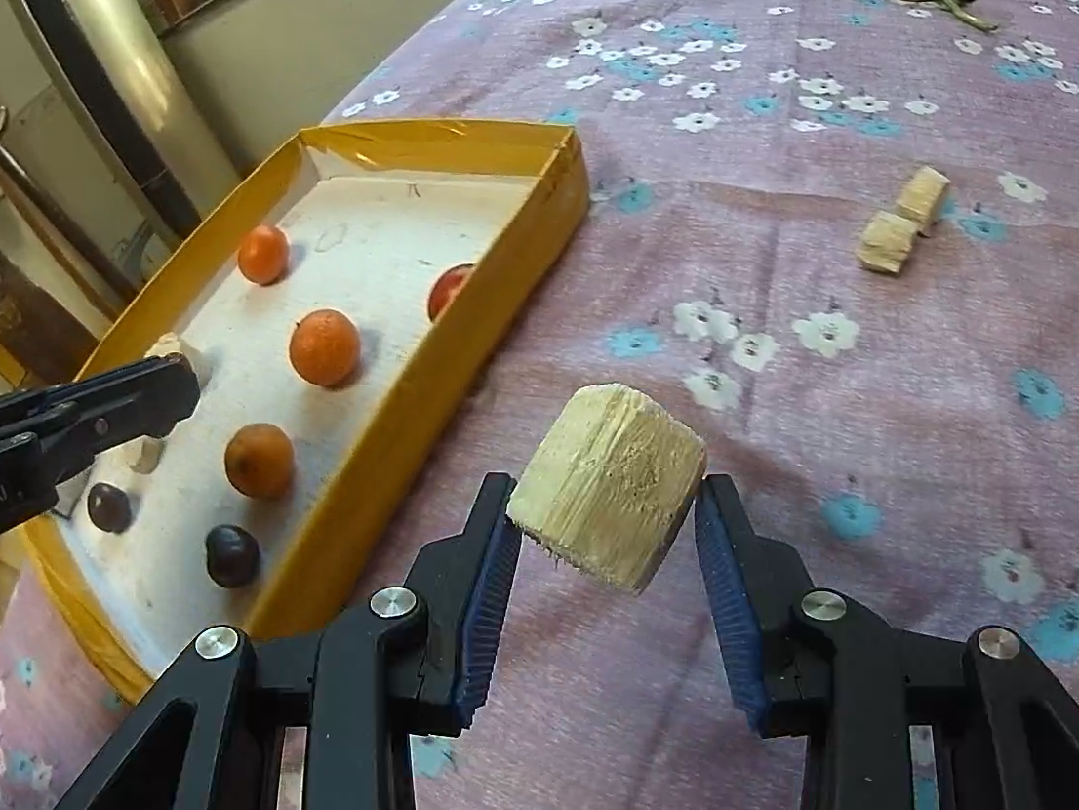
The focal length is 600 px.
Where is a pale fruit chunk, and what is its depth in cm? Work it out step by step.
Position in the image: (608, 483)
Edge pixels: (566, 560), (657, 404)
Size in pixels = √((657 - 566)² + (560 - 404)²) = 181 px
Physical size ≈ 3.2 cm
Distance = focal length · physical size / size in pixels = 600 · 3.2 / 181 = 10.6 cm
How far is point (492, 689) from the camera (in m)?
0.16
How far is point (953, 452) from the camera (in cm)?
17.1
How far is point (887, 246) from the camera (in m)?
0.21
